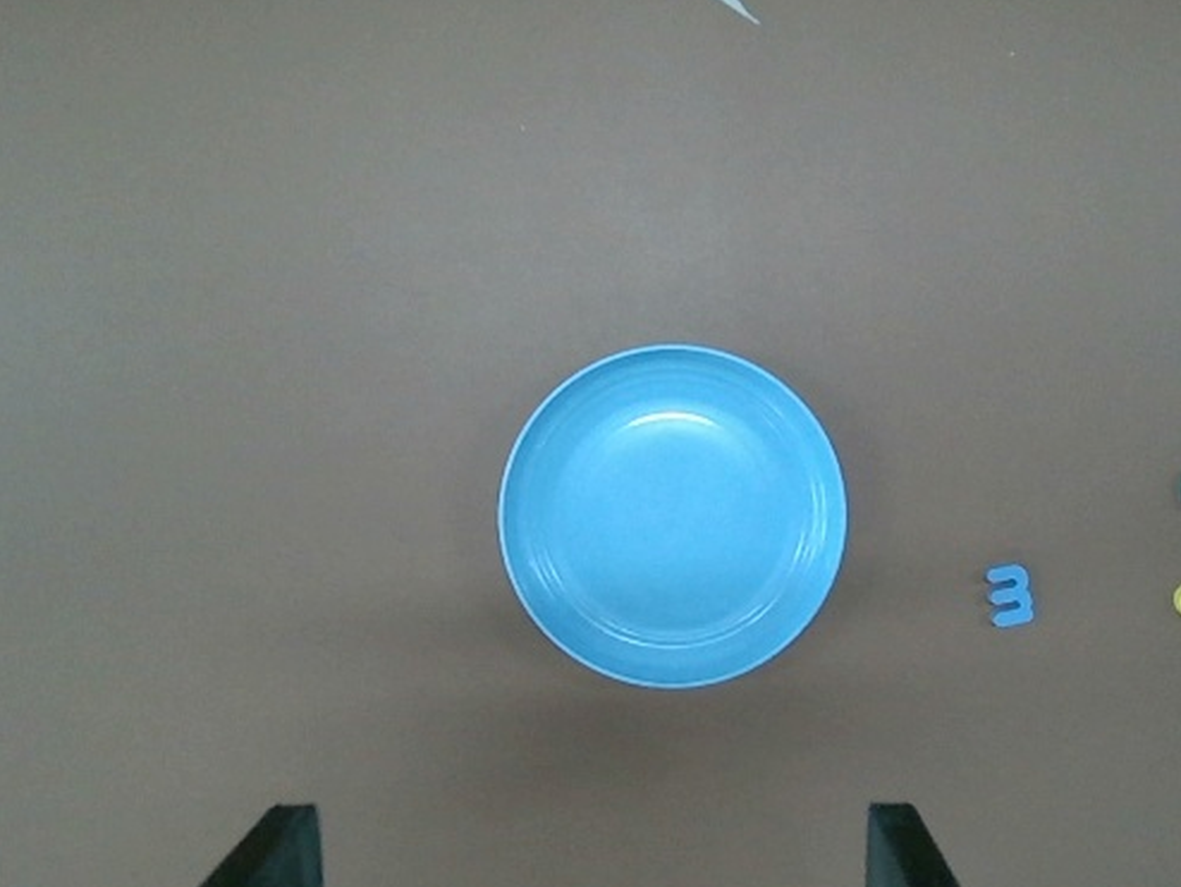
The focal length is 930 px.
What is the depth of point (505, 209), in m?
0.540
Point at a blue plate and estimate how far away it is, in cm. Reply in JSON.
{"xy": [675, 517], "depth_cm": 55.1}
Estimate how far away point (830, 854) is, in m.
0.576
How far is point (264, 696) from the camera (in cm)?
56.5
